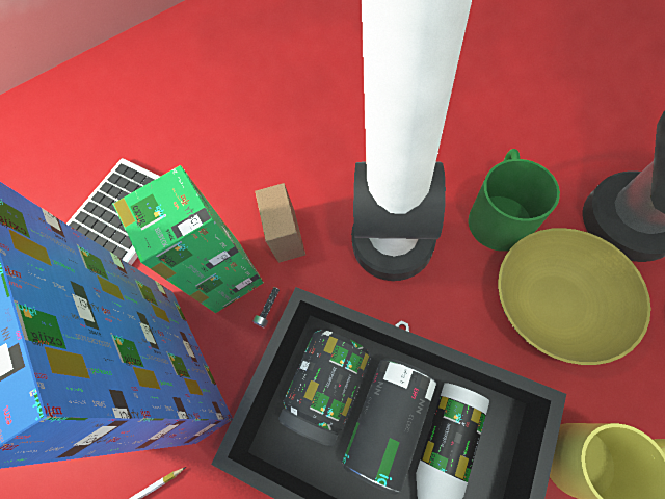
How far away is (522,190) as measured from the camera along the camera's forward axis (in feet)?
1.758

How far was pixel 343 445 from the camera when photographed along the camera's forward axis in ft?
1.519

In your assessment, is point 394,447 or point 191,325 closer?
point 394,447

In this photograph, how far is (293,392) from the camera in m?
0.432

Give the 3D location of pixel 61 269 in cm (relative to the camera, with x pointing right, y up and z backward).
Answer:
(-21.0, -1.6, -31.3)

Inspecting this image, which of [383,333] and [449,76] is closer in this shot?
[449,76]

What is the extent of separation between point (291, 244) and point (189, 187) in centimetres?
16.4

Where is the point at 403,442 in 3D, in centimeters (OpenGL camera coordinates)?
(7.2, -19.4, -40.4)

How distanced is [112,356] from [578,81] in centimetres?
73.4

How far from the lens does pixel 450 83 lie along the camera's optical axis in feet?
0.905

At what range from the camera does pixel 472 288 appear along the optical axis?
523mm

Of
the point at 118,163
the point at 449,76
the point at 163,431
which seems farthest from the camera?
the point at 118,163

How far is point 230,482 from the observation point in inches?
18.19

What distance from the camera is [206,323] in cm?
53.9

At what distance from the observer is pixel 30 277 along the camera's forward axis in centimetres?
26.9

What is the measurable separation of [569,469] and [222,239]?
40.4 centimetres

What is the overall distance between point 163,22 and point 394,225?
68.5 cm

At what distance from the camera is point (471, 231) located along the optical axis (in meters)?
0.552

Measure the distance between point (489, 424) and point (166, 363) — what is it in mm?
359

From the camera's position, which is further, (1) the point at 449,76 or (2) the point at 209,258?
(2) the point at 209,258

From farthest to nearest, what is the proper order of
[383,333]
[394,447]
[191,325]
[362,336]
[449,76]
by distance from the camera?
[191,325]
[362,336]
[383,333]
[394,447]
[449,76]

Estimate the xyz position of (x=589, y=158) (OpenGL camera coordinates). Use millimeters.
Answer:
(371, 131, -581)

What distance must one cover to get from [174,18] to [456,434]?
0.866 meters
